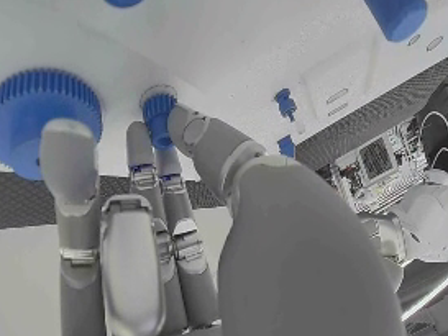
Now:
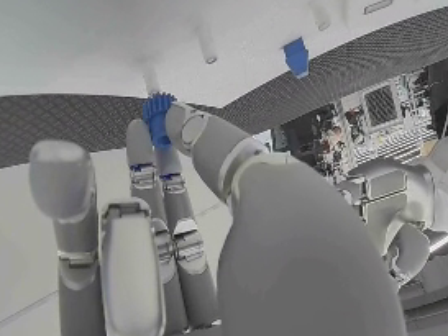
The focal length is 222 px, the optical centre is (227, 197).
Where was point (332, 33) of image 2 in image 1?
[310, 128]
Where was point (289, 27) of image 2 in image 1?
[280, 132]
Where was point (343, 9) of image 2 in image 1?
[315, 115]
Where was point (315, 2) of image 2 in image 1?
[295, 117]
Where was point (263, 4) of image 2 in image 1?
[263, 125]
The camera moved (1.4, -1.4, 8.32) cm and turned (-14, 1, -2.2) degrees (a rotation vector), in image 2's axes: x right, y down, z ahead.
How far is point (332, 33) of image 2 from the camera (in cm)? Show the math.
Match in image 1: (310, 128)
Lens distortion: too large to triangulate
Depth by eye ≈ 16.8 cm
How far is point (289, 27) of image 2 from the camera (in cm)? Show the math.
Match in image 1: (280, 132)
Lens distortion: too large to triangulate
Depth by eye ≈ 14.4 cm
